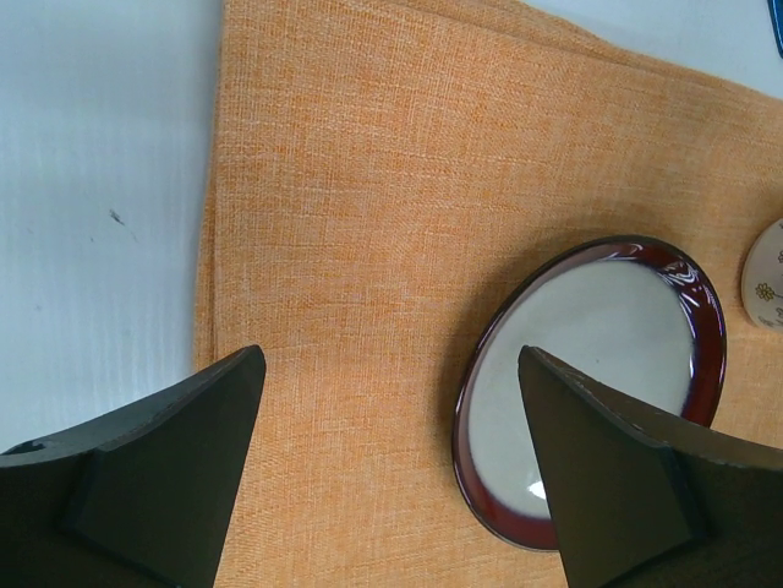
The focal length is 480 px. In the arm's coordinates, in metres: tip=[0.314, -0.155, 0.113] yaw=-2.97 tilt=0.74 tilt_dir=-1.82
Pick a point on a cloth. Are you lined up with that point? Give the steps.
Cloth: at (414, 150)
Spot straight below the gripper: (326, 298)
Offset right in the picture ≈ 0.042 m
Offset up in the picture ≈ 0.069 m
Picture right, in the arm's axes = (cos(yaw), sin(yaw)) = (cos(-2.97), sin(-2.97)) = (-0.985, -0.171)
Picture up, in the arm's axes = (-sin(yaw), cos(yaw)) = (0.171, -0.985)
Move = offset right · picture right + offset up · picture up = 0.042 · (-0.985, -0.171) + 0.069 · (0.171, -0.985) = (-0.030, -0.075) m
New position = tip + move = (0.314, -0.155) + (-0.030, -0.075) = (0.284, -0.230) m
Length of the move = √((-0.030)² + (-0.075)²) = 0.081 m
Lined up (within 0.02 m)? 0.081 ≥ 0.02, so no
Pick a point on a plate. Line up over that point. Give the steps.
Plate: at (624, 306)
Spot straight below the gripper: (326, 298)
Offset right in the picture ≈ 0.184 m
Offset up in the picture ≈ -0.018 m
Picture right, in the arm's axes = (cos(yaw), sin(yaw)) = (cos(-2.97), sin(-2.97)) = (-0.985, -0.171)
Picture up, in the arm's axes = (-sin(yaw), cos(yaw)) = (0.171, -0.985)
Move = offset right · picture right + offset up · picture up = 0.184 · (-0.985, -0.171) + (-0.018) · (0.171, -0.985) = (-0.184, -0.014) m
New position = tip + move = (0.314, -0.155) + (-0.184, -0.014) = (0.130, -0.169) m
Length of the move = √((-0.184)² + (-0.014)²) = 0.185 m
Lined up already (within 0.02 m)? 0.185 ≥ 0.02, so no
